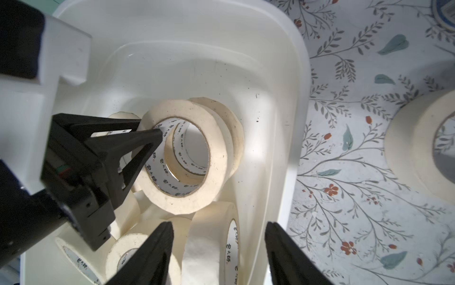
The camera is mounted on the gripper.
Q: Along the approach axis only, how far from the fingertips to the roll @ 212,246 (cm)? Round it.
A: 3 centimetres
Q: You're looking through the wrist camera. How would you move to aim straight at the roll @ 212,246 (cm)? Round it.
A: left: 1 centimetre, then down: 6 centimetres
